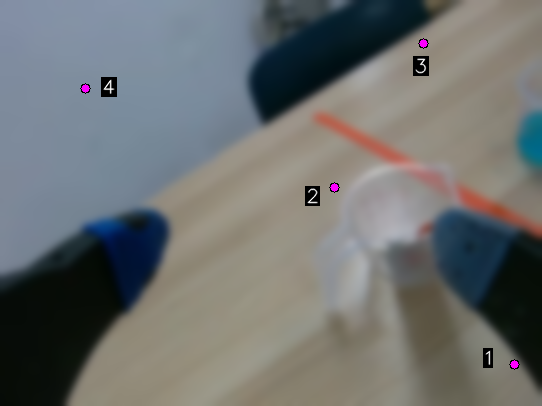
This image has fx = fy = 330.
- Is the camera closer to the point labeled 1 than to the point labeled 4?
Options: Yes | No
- Yes
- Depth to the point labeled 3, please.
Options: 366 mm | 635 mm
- 635 mm
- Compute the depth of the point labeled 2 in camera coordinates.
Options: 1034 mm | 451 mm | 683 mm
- 451 mm
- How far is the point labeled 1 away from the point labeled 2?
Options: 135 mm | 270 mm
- 270 mm
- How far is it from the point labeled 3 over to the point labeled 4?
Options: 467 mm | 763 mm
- 763 mm
